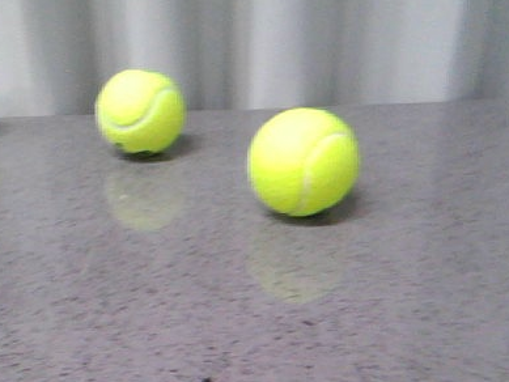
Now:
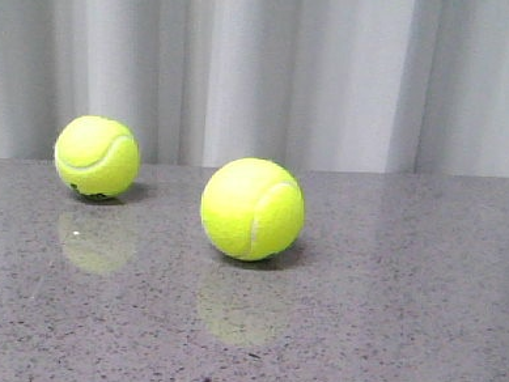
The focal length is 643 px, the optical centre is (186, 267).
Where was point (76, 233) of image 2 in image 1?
[123, 196]
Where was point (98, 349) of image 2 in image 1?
[152, 324]
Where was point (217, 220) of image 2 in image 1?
[266, 178]
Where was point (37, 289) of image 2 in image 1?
[88, 262]
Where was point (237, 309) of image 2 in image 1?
[290, 272]
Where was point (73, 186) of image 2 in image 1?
[118, 144]
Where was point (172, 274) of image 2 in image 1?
[221, 236]
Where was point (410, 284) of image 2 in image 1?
[473, 232]
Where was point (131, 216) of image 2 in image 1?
[177, 173]
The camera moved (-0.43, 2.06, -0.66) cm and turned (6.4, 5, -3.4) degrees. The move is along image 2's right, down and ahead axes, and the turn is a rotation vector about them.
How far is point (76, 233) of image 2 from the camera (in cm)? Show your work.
Match in image 1: (123, 196)
Lens distortion: small
Corrected for the turn = (123, 196) rotated by (-6.4, -5, 3.4) degrees = (69, 262)
Disparity in y = 262 − 233 = 29 px
Pixels from centre = 262 − 267 = -5 px
Depth = (focal length × move down − pixels from centre × move ahead) / disparity = (643 × 2.06 − (-5) × (-0.66)) / 29 = (1324.58 − 3.3) / 29 = 1321.28 / 29 = 45.6 cm
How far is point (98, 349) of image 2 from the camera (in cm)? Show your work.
Match in image 1: (152, 324)
Lens distortion: small
Corrected for the turn = (152, 324) rotated by (-6.4, -5, 3.4) degrees = (89, 394)
Disparity in y = 394 − 349 = 45 px
Pixels from centre = 394 − 267 = 127 px
Depth = (focal length × move down − pixels from centre × move ahead) / disparity = (643 × 2.06 − 127 × (-0.66)) / 45 = (1324.58 − (-83.82)) / 45 = 1408.4 / 45 = 31.3 cm
